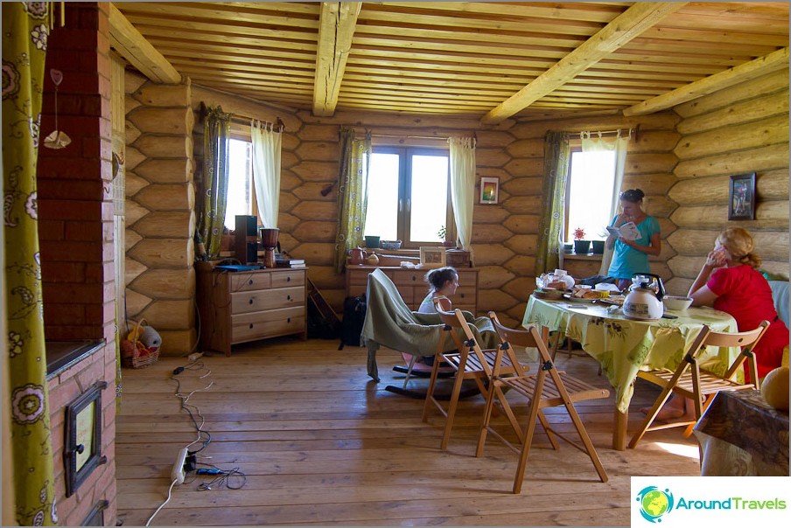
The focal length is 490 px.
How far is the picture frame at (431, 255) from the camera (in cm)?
584.8
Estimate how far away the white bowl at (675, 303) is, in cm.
321.1
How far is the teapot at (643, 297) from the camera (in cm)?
290.0
